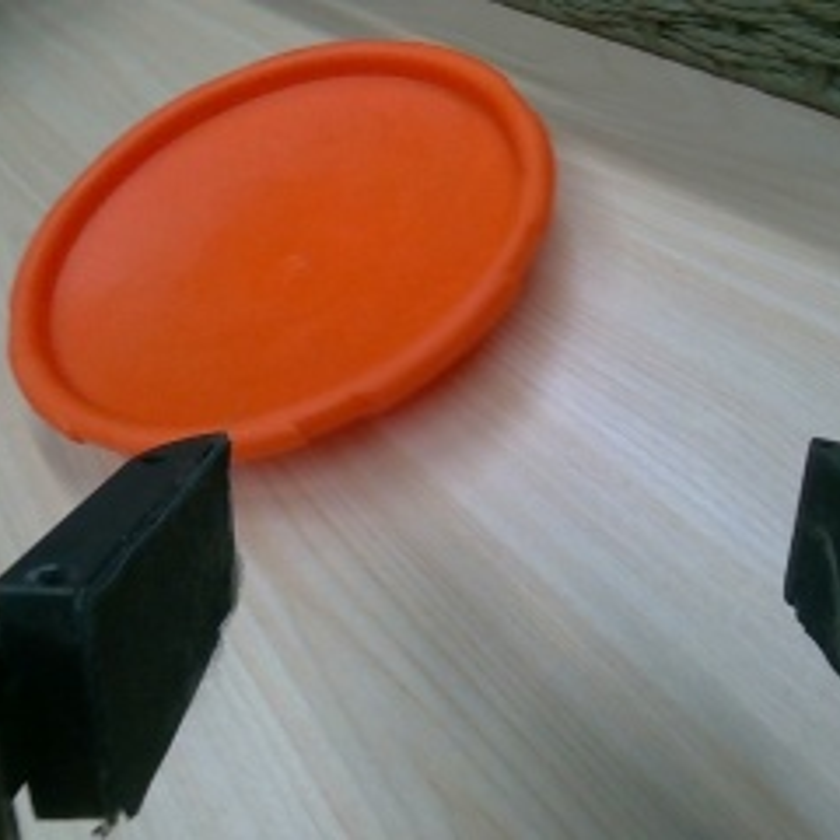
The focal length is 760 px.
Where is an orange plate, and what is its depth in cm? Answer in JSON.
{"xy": [281, 253], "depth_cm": 21.4}
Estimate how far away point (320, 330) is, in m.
0.196
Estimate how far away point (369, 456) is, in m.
0.177
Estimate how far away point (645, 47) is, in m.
0.230
